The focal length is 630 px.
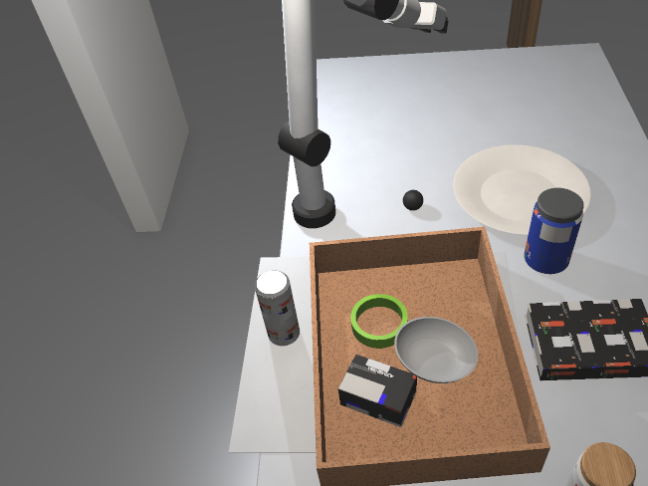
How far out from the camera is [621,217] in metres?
1.150

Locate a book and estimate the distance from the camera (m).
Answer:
[593, 340], 0.939 m

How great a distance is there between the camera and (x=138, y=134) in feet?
7.057

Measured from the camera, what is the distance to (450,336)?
0.961 meters

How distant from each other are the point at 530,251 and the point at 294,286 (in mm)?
412

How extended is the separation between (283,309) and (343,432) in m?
0.203

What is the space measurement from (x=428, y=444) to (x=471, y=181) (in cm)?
56.1

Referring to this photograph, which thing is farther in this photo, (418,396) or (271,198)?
(271,198)

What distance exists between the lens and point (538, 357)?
95.1cm

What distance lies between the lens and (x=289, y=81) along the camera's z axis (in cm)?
101.3

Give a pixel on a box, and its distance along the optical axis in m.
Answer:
(377, 390), 0.893 m

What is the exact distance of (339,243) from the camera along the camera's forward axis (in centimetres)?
106.8

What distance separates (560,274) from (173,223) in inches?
62.89

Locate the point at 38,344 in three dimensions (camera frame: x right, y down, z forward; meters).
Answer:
(-0.902, 0.320, 2.017)

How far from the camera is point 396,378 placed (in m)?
0.904

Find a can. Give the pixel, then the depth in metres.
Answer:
[278,307], 0.946 metres

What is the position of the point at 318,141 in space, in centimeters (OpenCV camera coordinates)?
(-1.0, -17.1, 107.6)

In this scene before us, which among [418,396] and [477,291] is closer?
[418,396]

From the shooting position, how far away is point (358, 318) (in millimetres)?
1044
